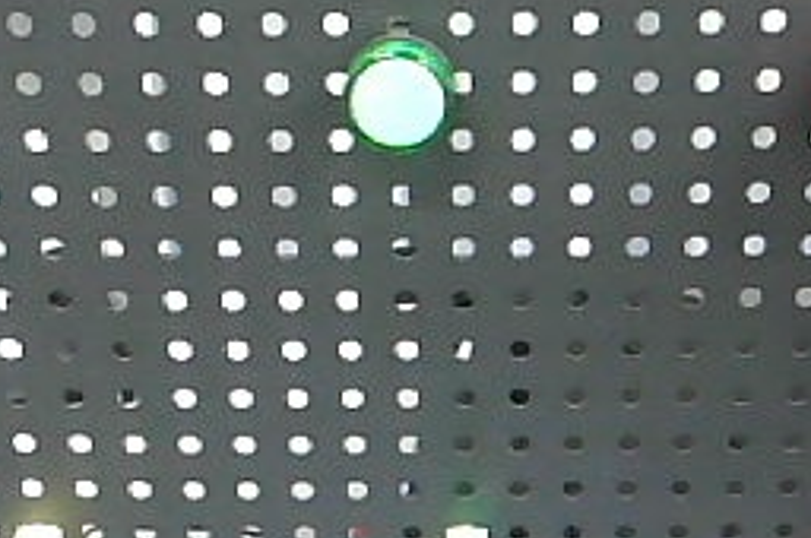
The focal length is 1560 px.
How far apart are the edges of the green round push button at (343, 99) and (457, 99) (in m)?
0.030
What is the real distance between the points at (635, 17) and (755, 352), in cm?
10.3
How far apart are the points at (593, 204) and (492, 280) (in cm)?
3.5
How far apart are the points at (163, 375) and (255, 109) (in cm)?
8.5
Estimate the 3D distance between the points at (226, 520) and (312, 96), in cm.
13.5
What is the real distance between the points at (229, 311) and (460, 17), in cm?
10.5
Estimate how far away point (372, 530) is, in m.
0.461
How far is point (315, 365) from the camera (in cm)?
43.8
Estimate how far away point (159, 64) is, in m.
0.395
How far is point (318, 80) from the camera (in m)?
0.399
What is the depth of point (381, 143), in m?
0.394
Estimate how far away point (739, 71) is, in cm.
39.7
